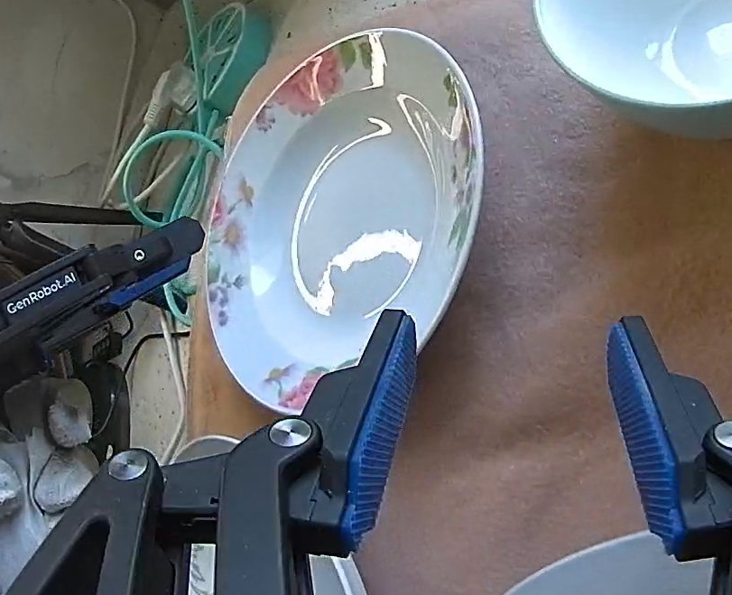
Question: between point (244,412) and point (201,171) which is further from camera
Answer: Point (201,171)

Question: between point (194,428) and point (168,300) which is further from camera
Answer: Point (168,300)

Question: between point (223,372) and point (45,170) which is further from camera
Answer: Point (45,170)

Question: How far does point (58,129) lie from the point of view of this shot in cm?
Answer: 47.3 cm

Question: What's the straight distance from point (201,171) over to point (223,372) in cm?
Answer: 19.4 cm

